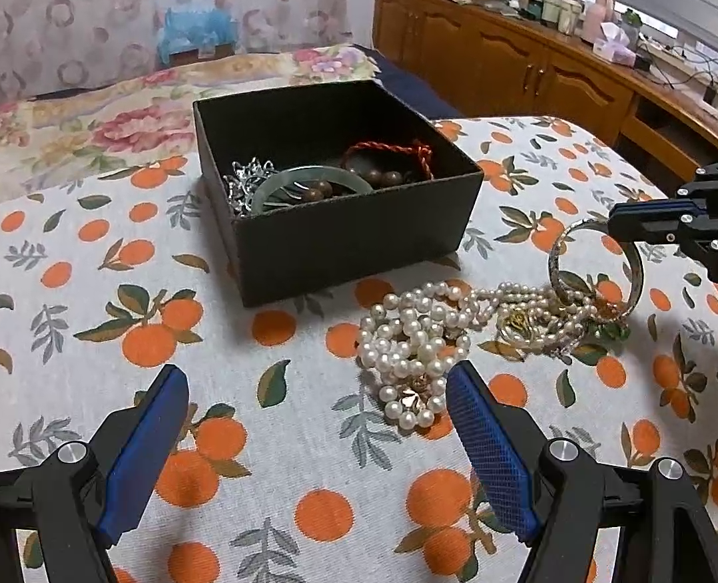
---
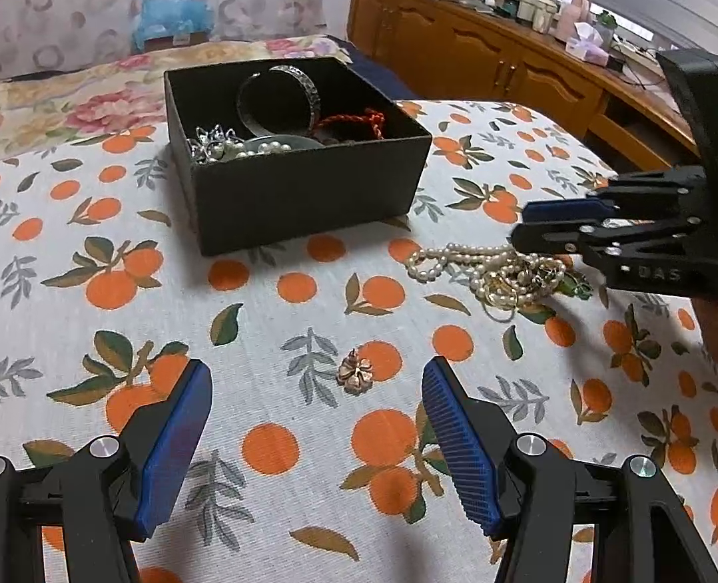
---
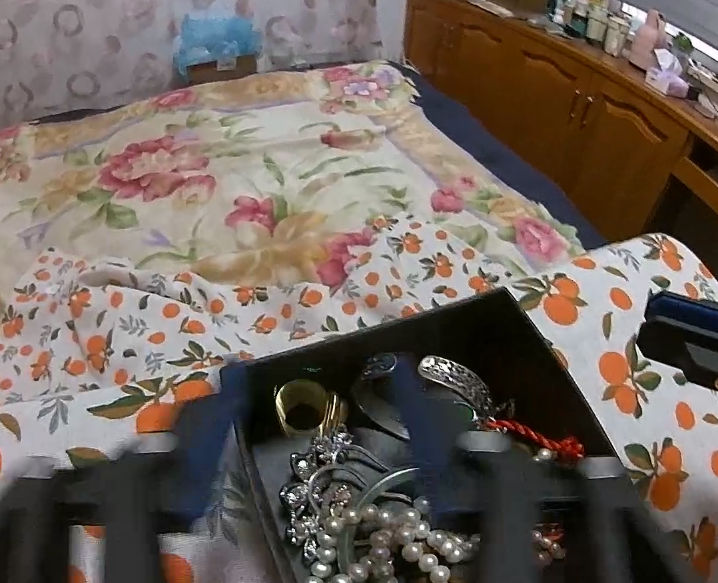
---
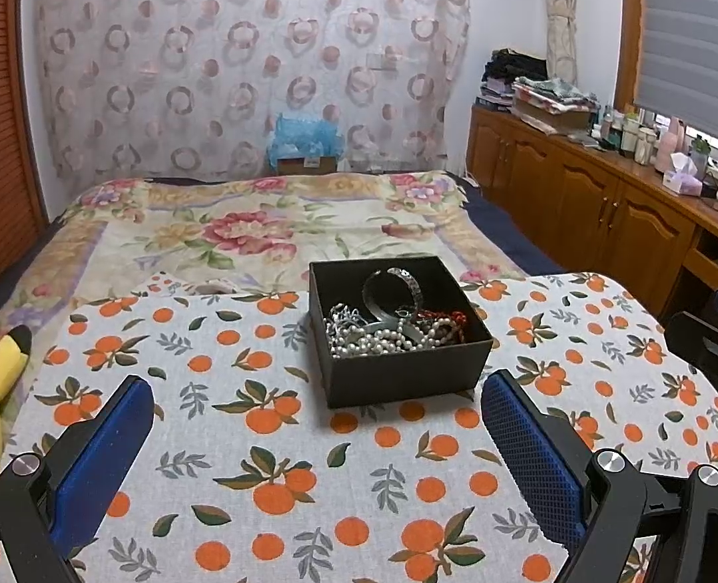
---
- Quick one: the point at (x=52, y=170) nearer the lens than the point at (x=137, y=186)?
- no
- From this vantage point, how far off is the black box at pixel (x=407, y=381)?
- 307 mm
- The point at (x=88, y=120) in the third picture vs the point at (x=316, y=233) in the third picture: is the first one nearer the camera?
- no
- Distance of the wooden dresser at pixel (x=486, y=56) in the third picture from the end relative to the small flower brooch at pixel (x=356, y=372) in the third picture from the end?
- 1581 mm
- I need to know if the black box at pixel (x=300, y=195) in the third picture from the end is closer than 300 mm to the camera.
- yes
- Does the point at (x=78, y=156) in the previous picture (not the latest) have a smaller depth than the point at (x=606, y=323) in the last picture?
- no
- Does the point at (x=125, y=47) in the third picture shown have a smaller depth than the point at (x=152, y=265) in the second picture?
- no
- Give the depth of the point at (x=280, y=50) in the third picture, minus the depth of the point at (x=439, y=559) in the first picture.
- 1519 mm
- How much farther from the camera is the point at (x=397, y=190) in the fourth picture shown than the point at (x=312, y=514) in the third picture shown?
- 1318 mm
